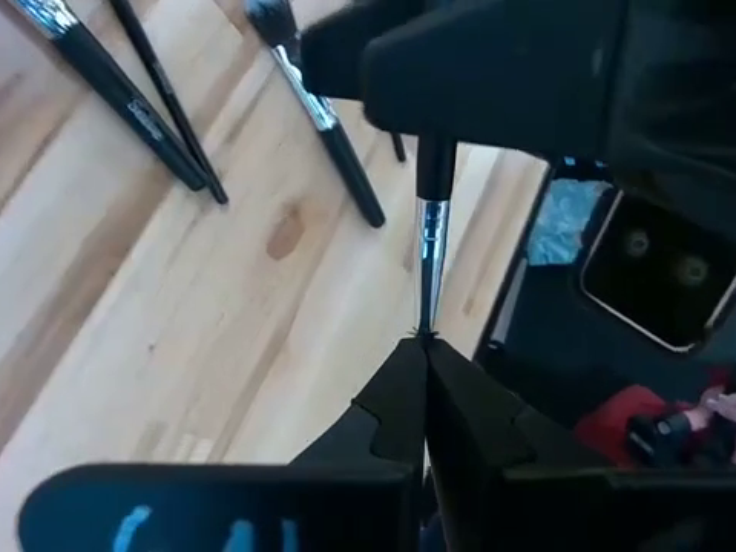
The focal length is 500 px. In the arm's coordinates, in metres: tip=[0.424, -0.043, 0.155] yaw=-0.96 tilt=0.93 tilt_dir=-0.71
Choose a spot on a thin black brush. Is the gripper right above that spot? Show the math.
Thin black brush: at (172, 100)
Spot straight below the gripper: (117, 296)
Gap right in the picture ≈ 0.023 m
Gap up in the picture ≈ 0.078 m
Picture right, in the arm's axes = (cos(yaw), sin(yaw)) = (cos(-0.96), sin(-0.96)) = (0.574, -0.819)
Picture up, in the arm's axes = (-sin(yaw), cos(yaw)) = (0.819, 0.574)
Move = gap right × picture right + gap up × picture up = 0.023 × (0.574, -0.819) + 0.078 × (0.819, 0.574) = (0.077, 0.026) m
Goal = tip + move = (0.424, -0.043) + (0.077, 0.026) = (0.501, -0.017) m
Distance to move = √(0.077² + 0.026²) = 0.081 m
Lined up (within 0.02 m)? 0.081 ≥ 0.02, so no
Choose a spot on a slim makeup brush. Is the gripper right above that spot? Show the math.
Slim makeup brush: at (281, 36)
Spot straight below the gripper: (117, 296)
Gap right in the picture ≈ 0.074 m
Gap up in the picture ≈ 0.114 m
Picture right, in the arm's axes = (cos(yaw), sin(yaw)) = (cos(-0.96), sin(-0.96)) = (0.574, -0.819)
Picture up, in the arm's axes = (-sin(yaw), cos(yaw)) = (0.819, 0.574)
Move = gap right × picture right + gap up × picture up = 0.074 × (0.574, -0.819) + 0.114 × (0.819, 0.574) = (0.136, 0.005) m
Goal = tip + move = (0.424, -0.043) + (0.136, 0.005) = (0.560, -0.038) m
Distance to move = √(0.136² + 0.005²) = 0.136 m
Lined up (within 0.02 m)? 0.136 ≥ 0.02, so no
